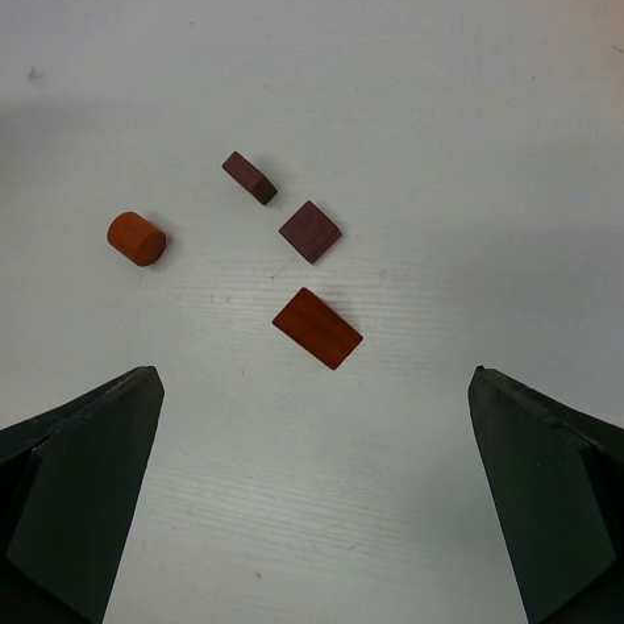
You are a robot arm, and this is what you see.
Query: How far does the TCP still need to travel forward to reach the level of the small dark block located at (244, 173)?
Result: Roughly 20.5 cm ahead of the tips.
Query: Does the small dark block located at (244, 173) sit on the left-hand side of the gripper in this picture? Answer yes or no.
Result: yes
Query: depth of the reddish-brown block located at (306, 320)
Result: Roughly 31.6 cm.
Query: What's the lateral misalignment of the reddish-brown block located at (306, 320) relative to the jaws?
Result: Maybe 0.4 cm to the left.
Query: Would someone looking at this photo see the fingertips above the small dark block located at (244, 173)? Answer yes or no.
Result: No.
